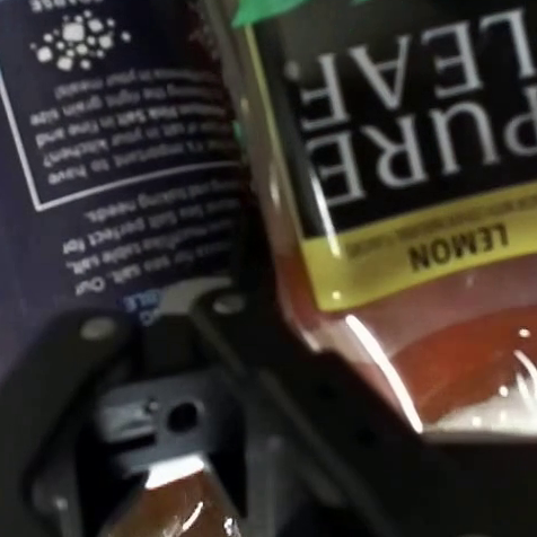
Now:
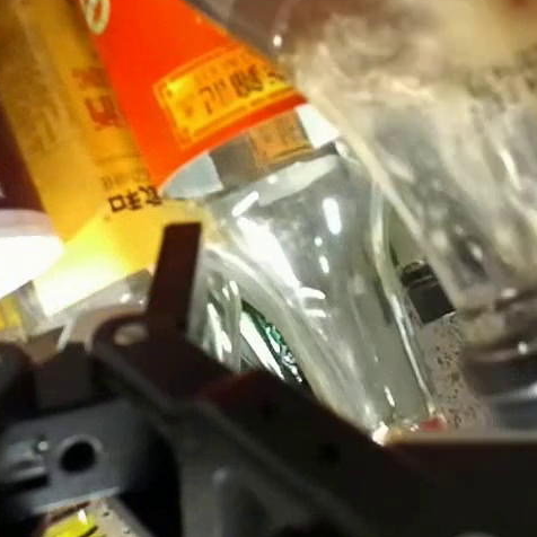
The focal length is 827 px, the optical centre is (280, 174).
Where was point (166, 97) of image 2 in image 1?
hidden
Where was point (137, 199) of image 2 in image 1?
hidden
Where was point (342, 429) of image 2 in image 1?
on the gripper
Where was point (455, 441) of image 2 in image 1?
on the gripper
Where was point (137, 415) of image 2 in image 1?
on the gripper
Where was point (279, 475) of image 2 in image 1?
on the gripper
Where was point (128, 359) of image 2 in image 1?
on the gripper
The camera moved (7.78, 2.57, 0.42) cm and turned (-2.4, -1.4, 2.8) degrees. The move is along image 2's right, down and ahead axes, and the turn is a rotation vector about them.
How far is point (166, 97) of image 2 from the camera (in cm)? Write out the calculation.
In image 1: hidden, so can't triangulate
Estimated depth ≈ 21.7 cm
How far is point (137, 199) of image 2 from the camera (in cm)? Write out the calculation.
In image 1: hidden, so can't triangulate
Estimated depth ≈ 24.1 cm
